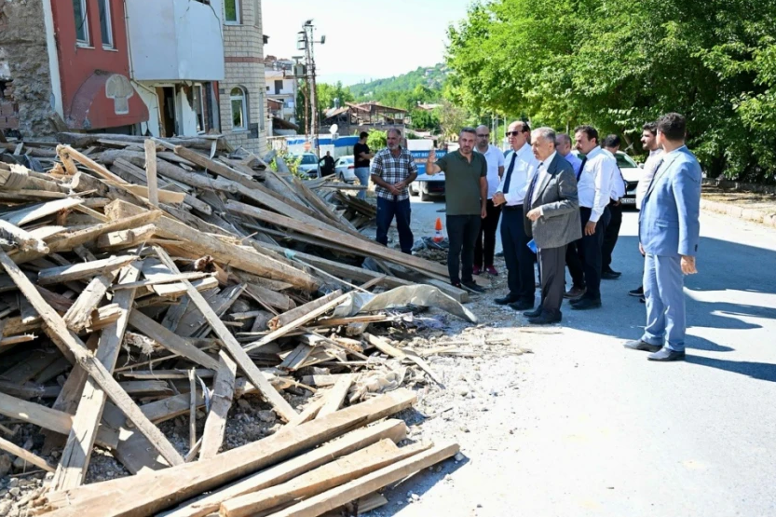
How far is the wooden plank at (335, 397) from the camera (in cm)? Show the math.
Endpoints: (355, 374), (315, 420)
True size ≈ 43.8 cm
Size in pixels = √((355 − 315)² + (420 − 374)²) = 61 px
Focal length ≈ 690 px
Distance = focal length × true size ÷ size in pixels = 690 × 43.8 ÷ 61 = 495.4 cm
